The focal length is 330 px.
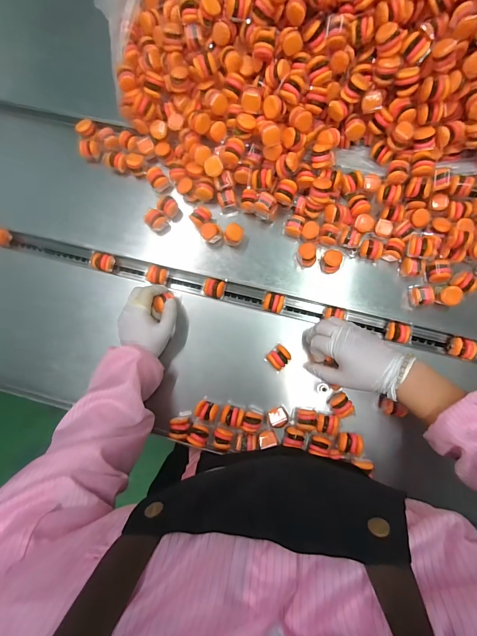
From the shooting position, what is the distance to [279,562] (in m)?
0.233

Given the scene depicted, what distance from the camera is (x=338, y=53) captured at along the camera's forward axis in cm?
46.4

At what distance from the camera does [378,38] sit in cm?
44.1

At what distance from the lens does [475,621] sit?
0.182m

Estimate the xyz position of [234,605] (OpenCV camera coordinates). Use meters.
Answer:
(-0.002, 0.191, 0.216)

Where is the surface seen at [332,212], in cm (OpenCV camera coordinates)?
(14.4, -16.2, 50.1)

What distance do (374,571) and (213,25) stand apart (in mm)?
667

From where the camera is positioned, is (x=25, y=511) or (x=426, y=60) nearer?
(x=25, y=511)

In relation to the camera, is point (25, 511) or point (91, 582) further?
point (25, 511)

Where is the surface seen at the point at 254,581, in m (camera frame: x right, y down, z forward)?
(0.011, 0.183, 0.226)

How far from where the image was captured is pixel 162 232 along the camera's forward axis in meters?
0.562

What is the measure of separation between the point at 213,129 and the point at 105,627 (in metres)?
0.577

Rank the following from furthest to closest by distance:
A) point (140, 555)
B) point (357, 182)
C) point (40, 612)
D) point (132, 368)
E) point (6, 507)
point (357, 182), point (132, 368), point (6, 507), point (140, 555), point (40, 612)

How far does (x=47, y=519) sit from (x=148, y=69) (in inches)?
24.64

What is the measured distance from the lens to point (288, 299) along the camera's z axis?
553 millimetres

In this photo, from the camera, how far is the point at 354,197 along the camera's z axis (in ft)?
1.724

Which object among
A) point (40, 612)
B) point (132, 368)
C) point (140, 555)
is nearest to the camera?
point (40, 612)

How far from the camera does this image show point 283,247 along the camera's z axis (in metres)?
0.546

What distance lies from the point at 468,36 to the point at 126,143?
0.521m

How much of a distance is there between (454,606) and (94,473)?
0.337m

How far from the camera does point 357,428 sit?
517 mm

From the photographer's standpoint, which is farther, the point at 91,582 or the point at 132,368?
the point at 132,368

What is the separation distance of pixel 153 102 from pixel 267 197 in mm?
249
